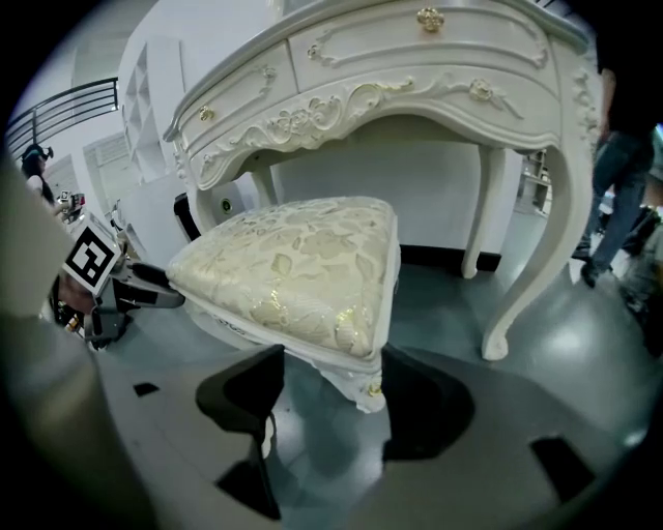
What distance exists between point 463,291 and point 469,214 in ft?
1.04

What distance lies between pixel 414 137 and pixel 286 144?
0.41 metres

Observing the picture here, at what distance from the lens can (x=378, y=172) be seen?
54.1cm

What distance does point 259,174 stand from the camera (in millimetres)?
598

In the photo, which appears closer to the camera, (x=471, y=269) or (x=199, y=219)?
(x=199, y=219)

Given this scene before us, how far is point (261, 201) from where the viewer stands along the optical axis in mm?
695

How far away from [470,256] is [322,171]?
0.71 meters

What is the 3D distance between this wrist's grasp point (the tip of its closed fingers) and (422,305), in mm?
562

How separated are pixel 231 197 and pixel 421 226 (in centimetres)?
90.5

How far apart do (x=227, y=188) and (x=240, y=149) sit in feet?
1.75

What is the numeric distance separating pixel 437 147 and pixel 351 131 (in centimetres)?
44.7

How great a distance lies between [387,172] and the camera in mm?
528

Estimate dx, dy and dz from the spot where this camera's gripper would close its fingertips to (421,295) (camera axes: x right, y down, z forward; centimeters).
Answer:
(36.0, 5.5, 47.3)

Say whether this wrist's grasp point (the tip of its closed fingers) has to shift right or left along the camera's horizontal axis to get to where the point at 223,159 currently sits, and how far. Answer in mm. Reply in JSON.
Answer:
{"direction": "left", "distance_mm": 231}

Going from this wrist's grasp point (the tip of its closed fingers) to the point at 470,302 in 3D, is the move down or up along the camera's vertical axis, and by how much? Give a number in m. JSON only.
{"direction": "down", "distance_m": 0.081}

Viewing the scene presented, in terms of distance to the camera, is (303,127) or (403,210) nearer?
(303,127)

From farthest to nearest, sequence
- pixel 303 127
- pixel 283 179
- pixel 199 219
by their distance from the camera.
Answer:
pixel 283 179
pixel 199 219
pixel 303 127

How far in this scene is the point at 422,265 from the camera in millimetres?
706

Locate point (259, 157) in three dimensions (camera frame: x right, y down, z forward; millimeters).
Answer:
(-310, -467, 541)

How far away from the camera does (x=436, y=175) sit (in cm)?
46.6

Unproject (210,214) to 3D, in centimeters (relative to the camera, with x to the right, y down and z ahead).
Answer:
(-42.0, -18.6, 44.1)

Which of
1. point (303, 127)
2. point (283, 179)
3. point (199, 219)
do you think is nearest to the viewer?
point (303, 127)

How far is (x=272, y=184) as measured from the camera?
0.68 meters

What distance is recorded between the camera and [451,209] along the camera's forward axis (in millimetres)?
519

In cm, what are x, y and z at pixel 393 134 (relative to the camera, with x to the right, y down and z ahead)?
(18.7, -42.3, 38.3)

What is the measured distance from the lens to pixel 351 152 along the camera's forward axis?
0.53 m

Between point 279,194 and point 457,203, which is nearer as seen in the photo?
point 457,203
